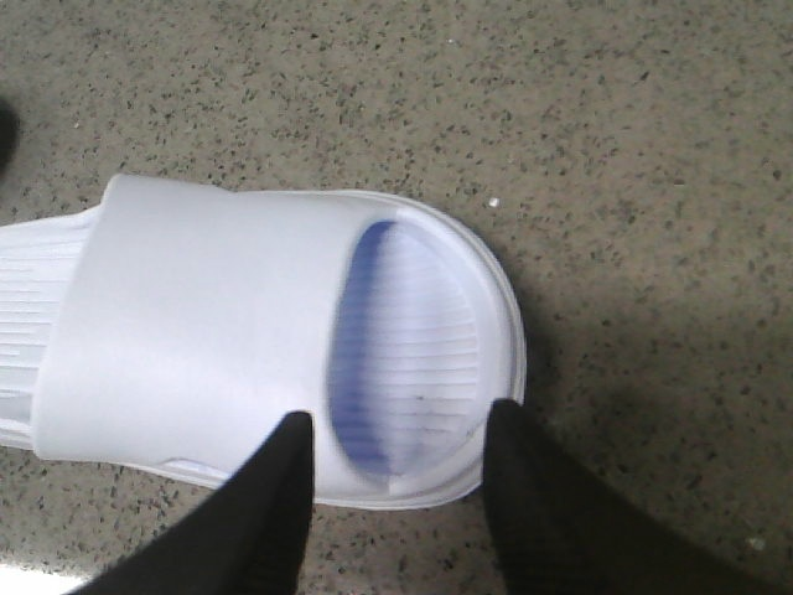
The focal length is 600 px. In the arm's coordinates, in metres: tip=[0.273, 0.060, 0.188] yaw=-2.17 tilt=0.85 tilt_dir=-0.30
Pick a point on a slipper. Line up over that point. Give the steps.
Slipper: pixel (177, 315)
Going straight down, the gripper lands at: (458, 476)
Error right in the picture ≈ -0.067 m
Error up in the picture ≈ 0.044 m
Picture right, in the arm's axes = (cos(yaw), sin(yaw)) = (cos(-2.17), sin(-2.17)) = (-0.564, -0.826)
Picture up, in the arm's axes = (-sin(yaw), cos(yaw)) = (0.826, -0.564)
Move = error right · picture right + error up · picture up = -0.067 · (-0.564, -0.826) + 0.044 · (0.826, -0.564) = (0.074, 0.031) m
Target = tip + move = (0.273, 0.060) + (0.074, 0.031) = (0.347, 0.091) m
Length of the move = √(0.074² + 0.031²) = 0.080 m
Lined up already (within 0.02 m)? 0.080 ≥ 0.02, so no
